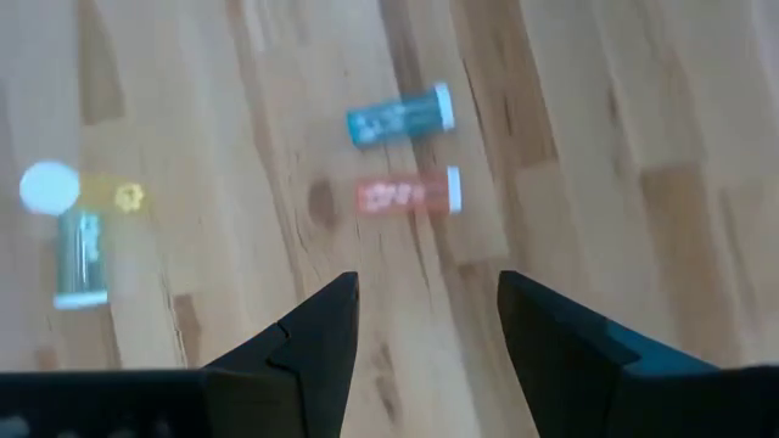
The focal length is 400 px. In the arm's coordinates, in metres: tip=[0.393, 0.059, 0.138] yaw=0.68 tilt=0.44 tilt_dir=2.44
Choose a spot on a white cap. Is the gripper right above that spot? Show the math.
White cap: pixel (50, 186)
Spot straight below the gripper: (434, 264)
Error right in the image ≈ -0.199 m
Error up in the image ≈ 0.041 m
Image right, in the arm's axes = (cos(yaw), sin(yaw)) = (cos(0.68), sin(0.68)) = (0.778, 0.629)
Image up, in the arm's axes = (-sin(yaw), cos(yaw)) = (-0.629, 0.778)
Move = error right · image right + error up · image up = -0.199 · (0.778, 0.629) + 0.041 · (-0.629, 0.778) = (-0.181, -0.093) m
Target = tip + move = (0.393, 0.059) + (-0.181, -0.093) = (0.212, -0.034) m
Length of the move = √((-0.181)² + (-0.093)²) = 0.203 m
Lined up (within 0.02 m)? 0.203 ≥ 0.02, so no
